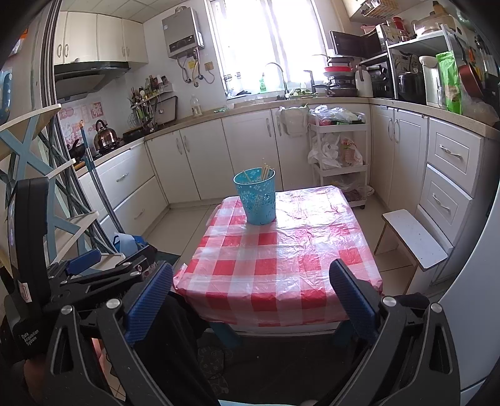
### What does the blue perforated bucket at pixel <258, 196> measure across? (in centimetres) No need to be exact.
11 centimetres

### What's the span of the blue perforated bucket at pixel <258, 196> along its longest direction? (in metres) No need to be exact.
0.20 metres

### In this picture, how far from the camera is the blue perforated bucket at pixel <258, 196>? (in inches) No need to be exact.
23 inches

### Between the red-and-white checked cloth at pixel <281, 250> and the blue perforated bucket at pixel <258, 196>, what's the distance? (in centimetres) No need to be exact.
17 centimetres

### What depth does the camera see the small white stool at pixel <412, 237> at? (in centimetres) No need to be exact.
60 centimetres

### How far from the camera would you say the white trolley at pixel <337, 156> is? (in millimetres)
1167 millimetres

